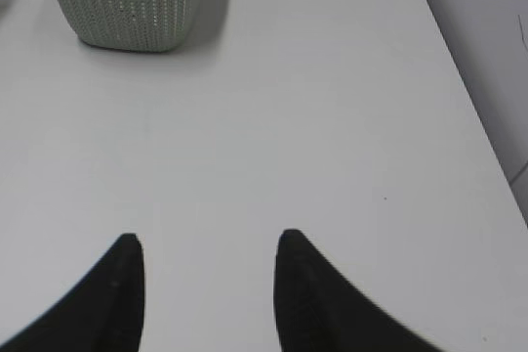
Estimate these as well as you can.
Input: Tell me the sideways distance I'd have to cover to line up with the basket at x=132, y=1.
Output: For the fingers to line up with the basket at x=132, y=1, the hand should shift 6.8 cm to the left.
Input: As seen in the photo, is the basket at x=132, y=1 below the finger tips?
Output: No.
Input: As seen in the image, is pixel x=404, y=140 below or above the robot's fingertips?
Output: In the image, pixel x=404, y=140 is above the robot's fingertips.
